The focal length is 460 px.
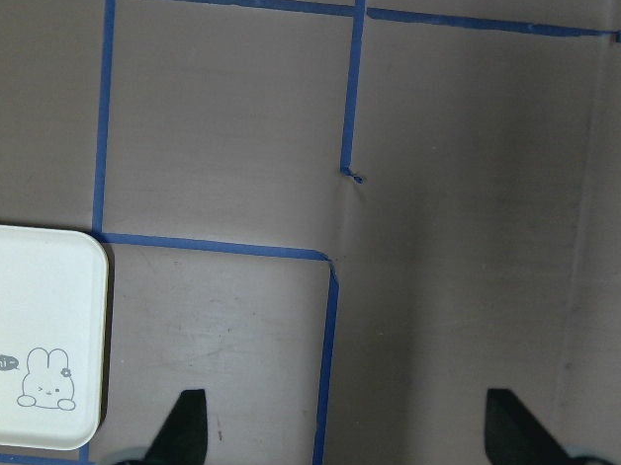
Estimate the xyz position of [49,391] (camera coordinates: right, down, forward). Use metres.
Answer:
(-0.266, 0.163, 0.470)

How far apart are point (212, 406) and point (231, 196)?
0.708 feet

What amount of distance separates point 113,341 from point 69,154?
192 mm

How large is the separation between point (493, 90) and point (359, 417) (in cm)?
35.6

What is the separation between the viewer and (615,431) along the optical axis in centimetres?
47.1

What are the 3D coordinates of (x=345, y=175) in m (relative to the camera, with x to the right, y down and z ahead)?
(0.035, -0.057, 0.455)

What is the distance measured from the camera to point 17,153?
45.6 centimetres

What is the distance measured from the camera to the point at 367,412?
47.1 centimetres

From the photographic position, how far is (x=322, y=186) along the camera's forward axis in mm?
456

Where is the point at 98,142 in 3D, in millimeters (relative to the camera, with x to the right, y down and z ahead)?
(-209, -89, 455)

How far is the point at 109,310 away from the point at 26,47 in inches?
10.66

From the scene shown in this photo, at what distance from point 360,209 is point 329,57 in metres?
0.152

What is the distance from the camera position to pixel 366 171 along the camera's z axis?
455mm

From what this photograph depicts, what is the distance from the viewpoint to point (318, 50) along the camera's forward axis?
1.469 feet

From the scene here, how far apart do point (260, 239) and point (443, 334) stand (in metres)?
0.209

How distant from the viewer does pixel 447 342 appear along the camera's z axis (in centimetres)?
46.5

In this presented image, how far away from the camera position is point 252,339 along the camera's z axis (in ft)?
1.530

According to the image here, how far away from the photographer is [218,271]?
462mm
